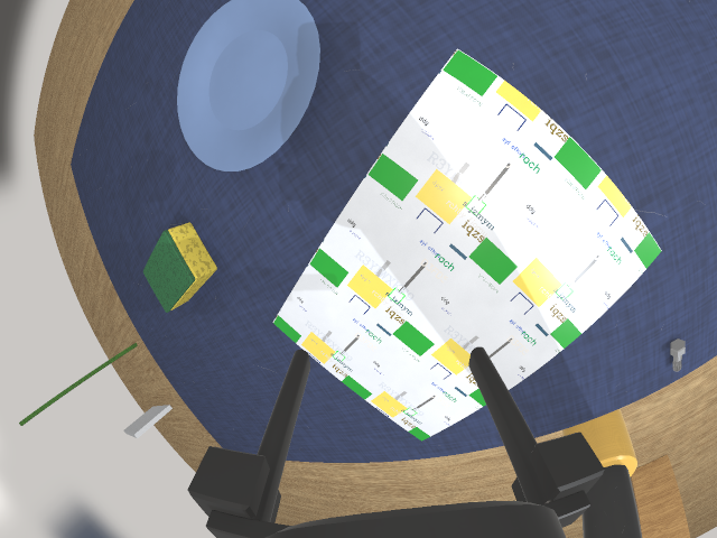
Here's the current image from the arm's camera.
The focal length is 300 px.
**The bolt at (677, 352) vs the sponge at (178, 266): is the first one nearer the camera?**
Yes.

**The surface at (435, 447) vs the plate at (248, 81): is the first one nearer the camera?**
No.

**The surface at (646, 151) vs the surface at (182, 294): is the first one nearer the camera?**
Yes.

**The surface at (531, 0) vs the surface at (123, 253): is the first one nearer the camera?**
Yes.

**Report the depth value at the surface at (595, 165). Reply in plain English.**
It's roughly 14.4 cm from the lens.

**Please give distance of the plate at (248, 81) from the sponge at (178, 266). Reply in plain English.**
Close to 19.6 cm.

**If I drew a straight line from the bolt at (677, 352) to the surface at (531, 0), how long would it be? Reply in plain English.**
~29.5 cm

